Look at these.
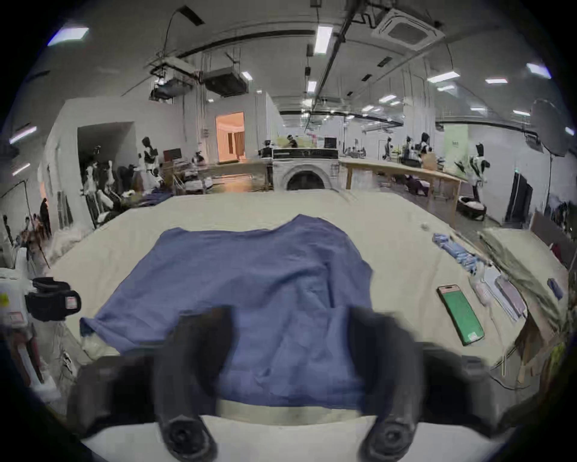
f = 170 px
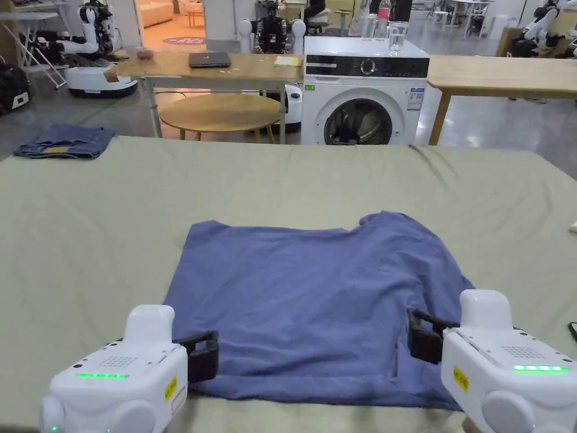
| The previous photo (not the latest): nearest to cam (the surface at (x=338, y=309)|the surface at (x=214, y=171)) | surface at (x=338, y=309) |
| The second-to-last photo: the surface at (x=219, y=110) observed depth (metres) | 5.0 |
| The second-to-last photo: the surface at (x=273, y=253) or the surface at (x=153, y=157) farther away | surface at (x=153, y=157) |
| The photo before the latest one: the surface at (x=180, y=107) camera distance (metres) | 4.2 |
